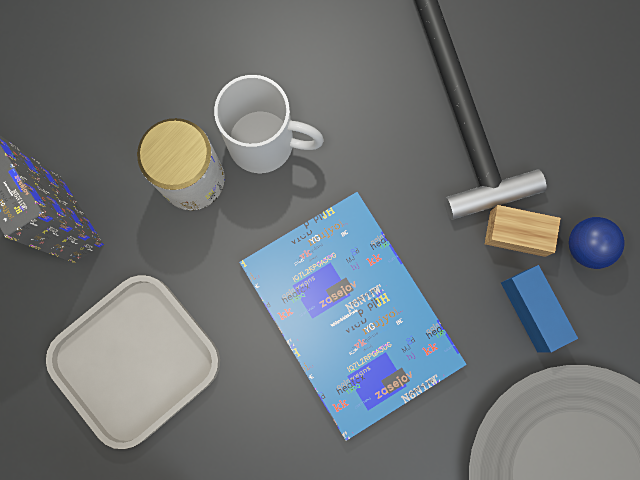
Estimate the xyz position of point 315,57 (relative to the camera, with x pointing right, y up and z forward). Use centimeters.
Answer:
(-0.5, 21.6, 83.1)

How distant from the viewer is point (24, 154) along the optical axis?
2.291ft

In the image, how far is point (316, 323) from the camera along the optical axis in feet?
2.508

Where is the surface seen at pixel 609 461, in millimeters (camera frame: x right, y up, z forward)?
(311, -238, 754)

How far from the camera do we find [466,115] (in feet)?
2.606

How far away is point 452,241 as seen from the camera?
0.796 m

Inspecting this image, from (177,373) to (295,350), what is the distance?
0.133 metres

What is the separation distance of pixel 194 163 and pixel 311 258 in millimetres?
170

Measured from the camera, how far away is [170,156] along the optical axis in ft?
2.290

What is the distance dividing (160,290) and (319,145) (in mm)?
239

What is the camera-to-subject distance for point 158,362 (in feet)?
2.530

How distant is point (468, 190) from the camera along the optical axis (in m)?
0.786

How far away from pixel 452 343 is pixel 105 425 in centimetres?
38.6

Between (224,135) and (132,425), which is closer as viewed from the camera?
(224,135)

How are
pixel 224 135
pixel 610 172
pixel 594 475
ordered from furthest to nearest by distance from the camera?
pixel 610 172 > pixel 594 475 > pixel 224 135

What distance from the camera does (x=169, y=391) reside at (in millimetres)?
766

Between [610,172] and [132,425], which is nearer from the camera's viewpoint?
[132,425]
